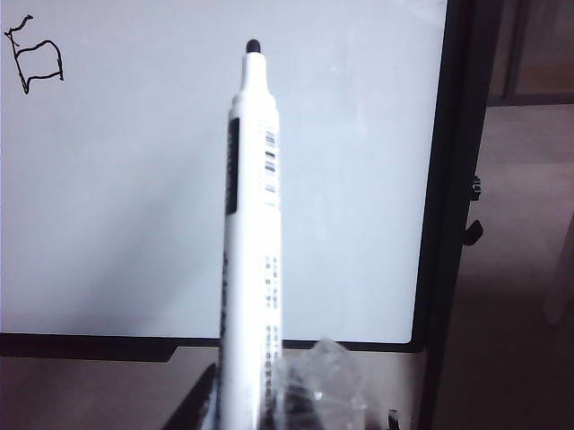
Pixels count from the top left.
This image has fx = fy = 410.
The camera sees the point at (359, 335) at a depth of 52.1 cm.
The photo places the marker pen at (252, 234) at a depth of 10.3 cm.
From the lens, the point at (191, 236) is about 45.8 cm away.
The camera depth at the point at (523, 333) is 132.8 cm.
The range from the camera to the point at (465, 382) is 121.3 cm.
From where the picture was taken, the point at (292, 332) is about 52.9 cm away.
